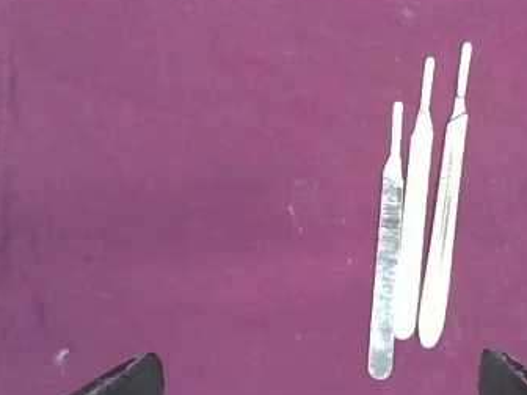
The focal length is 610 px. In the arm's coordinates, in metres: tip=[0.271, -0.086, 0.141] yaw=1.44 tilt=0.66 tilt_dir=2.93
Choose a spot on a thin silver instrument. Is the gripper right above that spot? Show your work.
Thin silver instrument: at (392, 188)
Where the gripper would land: (314, 261)
Offset right in the image ~ 0.034 m
Offset up in the image ~ 0.032 m
Image right, in the arm's axes = (cos(yaw), sin(yaw)) = (cos(1.44), sin(1.44)) = (0.130, 0.991)
Image up, in the arm's axes = (-sin(yaw), cos(yaw)) = (-0.991, 0.130)
Move = offset right * image right + offset up * image up = 0.034 * (0.130, 0.991) + 0.032 * (-0.991, 0.130) = (-0.027, 0.038) m
Target = tip + move = (0.271, -0.086) + (-0.027, 0.038) = (0.244, -0.048) m
Distance to move = sqrt((-0.027)**2 + 0.038**2) = 0.047 m
Lined up (within 0.02 m)? 0.047 >= 0.02, so no
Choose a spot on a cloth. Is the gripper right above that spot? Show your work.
Cloth: at (207, 41)
Where the gripper would land: (314, 261)
Offset right in the image ~ -0.045 m
Offset up in the image ~ 0.093 m
Image right, in the arm's axes = (cos(yaw), sin(yaw)) = (cos(1.44), sin(1.44)) = (0.130, 0.991)
Image up, in the arm's axes = (-sin(yaw), cos(yaw)) = (-0.991, 0.130)
Move = offset right * image right + offset up * image up = -0.045 * (0.130, 0.991) + 0.093 * (-0.991, 0.130) = (-0.098, -0.033) m
Target = tip + move = (0.271, -0.086) + (-0.098, -0.033) = (0.173, -0.119) m
Distance to move = sqrt((-0.098)**2 + (-0.033)**2) = 0.103 m
Lined up (within 0.02 m)? 0.103 >= 0.02, so no
